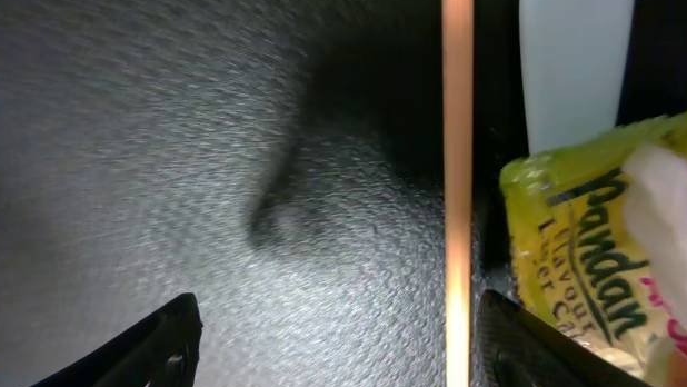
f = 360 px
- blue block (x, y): can't see any blue block
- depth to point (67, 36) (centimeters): 10.3
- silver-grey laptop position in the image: not visible
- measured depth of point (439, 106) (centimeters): 9.4
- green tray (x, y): no green tray visible
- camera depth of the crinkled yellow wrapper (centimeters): 7.7
